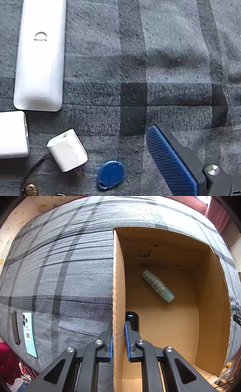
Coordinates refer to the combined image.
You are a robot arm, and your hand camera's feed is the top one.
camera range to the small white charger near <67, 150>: 175 millimetres
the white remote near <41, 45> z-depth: 180 millimetres
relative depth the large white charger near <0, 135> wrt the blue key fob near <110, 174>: -44 millimetres
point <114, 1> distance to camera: 216 millimetres
